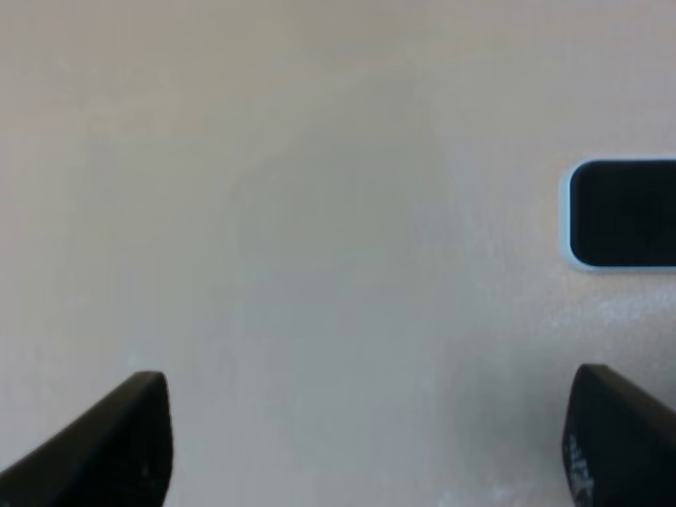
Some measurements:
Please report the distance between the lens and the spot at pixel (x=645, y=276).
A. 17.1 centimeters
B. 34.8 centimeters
B
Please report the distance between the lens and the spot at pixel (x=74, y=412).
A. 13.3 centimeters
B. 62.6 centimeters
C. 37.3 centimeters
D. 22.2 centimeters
C
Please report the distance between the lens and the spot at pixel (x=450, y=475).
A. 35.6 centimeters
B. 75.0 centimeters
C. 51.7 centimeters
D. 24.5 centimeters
A
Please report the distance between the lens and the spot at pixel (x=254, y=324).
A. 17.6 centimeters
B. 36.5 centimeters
B
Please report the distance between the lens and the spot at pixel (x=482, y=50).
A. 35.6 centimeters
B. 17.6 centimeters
A
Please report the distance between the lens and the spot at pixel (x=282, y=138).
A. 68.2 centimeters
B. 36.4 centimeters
B
